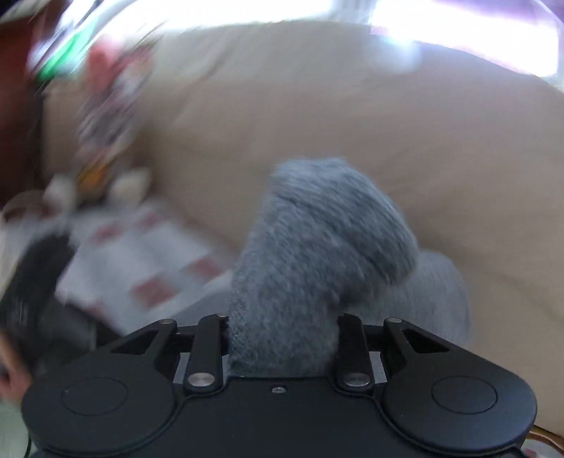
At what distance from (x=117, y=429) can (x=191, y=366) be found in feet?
0.10

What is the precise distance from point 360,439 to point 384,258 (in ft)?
0.22

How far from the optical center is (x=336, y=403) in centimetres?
5.0

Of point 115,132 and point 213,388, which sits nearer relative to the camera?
point 213,388

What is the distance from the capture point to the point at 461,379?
49 mm

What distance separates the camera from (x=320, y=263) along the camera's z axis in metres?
0.09

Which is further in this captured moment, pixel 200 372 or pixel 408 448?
pixel 200 372

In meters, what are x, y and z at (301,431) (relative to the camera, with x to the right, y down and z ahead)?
(0.005, 0.035, 0.042)

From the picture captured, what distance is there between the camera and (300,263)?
3.63 inches

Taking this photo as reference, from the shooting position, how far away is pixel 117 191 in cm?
68.8

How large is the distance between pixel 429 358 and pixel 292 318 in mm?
48

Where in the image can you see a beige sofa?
(353, 106)

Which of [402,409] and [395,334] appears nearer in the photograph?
[402,409]

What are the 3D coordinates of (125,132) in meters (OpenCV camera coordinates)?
(-0.466, -0.359, 0.653)

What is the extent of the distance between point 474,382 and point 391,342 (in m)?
0.04

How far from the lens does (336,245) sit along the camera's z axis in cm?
9.3

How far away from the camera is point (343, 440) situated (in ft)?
0.13

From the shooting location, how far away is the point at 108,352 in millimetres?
62
